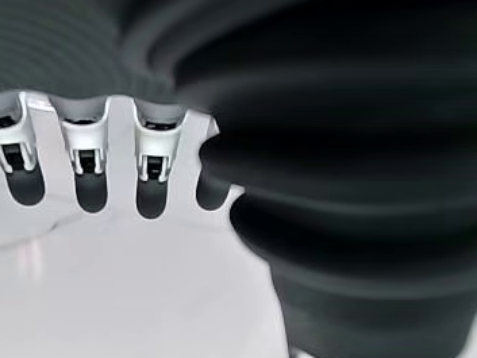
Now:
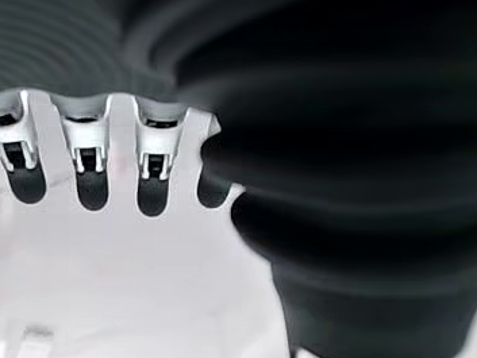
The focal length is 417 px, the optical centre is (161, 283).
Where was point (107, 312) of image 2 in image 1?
out of view
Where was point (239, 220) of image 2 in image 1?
on the gripper
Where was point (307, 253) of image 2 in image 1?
on the gripper
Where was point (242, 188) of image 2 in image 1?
on the gripper
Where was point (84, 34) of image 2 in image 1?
on the gripper
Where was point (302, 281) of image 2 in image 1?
on the gripper
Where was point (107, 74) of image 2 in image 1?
on the gripper
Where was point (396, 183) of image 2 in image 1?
on the gripper
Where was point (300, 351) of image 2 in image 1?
on the gripper
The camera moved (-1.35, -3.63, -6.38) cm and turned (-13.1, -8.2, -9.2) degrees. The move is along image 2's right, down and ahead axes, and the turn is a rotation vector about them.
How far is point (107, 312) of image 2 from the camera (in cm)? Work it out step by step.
Match in image 1: out of view, so can't triangulate
Depth by eye ≈ 98.2 cm
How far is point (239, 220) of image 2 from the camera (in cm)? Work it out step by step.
Match in image 1: it moves with the camera, so can't triangulate
Depth by eye ≈ 6.9 cm
